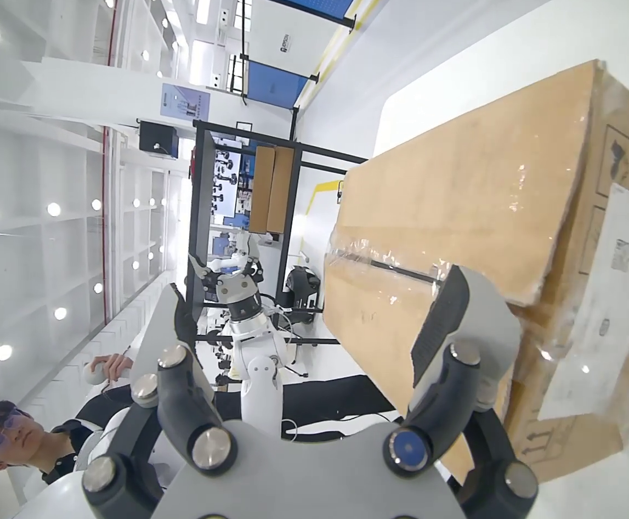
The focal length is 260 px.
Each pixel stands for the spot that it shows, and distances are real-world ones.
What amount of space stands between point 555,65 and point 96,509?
466 mm

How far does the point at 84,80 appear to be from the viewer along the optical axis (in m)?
2.92

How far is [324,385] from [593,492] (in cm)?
74.8

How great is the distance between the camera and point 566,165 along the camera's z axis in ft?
0.38

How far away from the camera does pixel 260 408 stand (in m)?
0.50

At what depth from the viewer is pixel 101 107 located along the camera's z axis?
9.958 ft

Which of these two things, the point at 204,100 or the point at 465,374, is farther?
the point at 204,100

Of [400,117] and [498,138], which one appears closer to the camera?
[498,138]

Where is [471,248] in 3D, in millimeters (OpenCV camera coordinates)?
(101, -6, 166)

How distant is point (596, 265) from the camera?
127mm

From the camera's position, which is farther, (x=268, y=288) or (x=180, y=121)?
(x=180, y=121)

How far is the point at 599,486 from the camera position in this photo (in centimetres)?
19.5

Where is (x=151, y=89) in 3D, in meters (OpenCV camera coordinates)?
(-1.944, -2.000, 3.078)

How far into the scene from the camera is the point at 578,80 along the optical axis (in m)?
0.11

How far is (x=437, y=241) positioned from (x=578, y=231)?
0.09 m

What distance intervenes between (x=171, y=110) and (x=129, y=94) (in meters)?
0.50

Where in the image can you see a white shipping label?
(625, 275)

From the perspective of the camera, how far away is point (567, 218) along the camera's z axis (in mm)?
120
